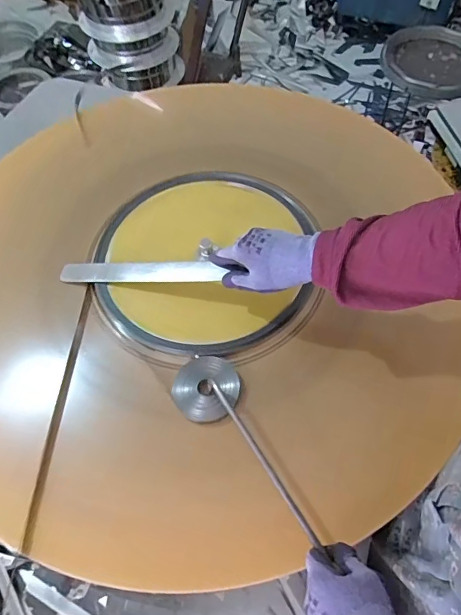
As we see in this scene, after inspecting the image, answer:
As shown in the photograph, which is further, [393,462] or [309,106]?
[309,106]

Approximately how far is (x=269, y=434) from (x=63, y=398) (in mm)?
268

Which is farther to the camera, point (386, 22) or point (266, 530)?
point (386, 22)

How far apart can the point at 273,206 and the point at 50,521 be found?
520 mm

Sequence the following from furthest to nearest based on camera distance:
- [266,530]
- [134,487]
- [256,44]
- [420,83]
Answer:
[256,44] > [420,83] > [134,487] > [266,530]

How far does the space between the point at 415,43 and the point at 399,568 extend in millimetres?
1696

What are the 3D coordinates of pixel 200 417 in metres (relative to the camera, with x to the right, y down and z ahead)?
(-0.031, 0.135, 0.527)

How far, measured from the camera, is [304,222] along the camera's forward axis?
66.9cm

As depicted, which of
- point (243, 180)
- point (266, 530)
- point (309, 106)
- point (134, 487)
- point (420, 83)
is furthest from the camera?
point (420, 83)

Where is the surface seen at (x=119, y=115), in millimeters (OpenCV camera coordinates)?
(-186, -337, 798)

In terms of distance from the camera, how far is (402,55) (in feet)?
4.966

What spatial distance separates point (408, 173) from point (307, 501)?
1.757 ft

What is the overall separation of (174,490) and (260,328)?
0.736 ft

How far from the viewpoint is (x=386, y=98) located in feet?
6.746

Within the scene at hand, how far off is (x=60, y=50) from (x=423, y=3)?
6.094 feet

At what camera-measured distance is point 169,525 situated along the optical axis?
49.3 centimetres

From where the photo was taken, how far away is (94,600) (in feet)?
1.657

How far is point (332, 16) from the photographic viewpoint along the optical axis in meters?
2.397

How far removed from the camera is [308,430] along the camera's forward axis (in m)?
0.520

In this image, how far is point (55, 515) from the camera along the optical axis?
0.506m

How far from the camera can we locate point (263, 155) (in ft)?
2.428

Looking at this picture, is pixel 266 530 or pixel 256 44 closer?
pixel 266 530

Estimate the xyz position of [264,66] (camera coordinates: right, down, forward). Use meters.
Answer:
(0.197, -1.226, 2.220)
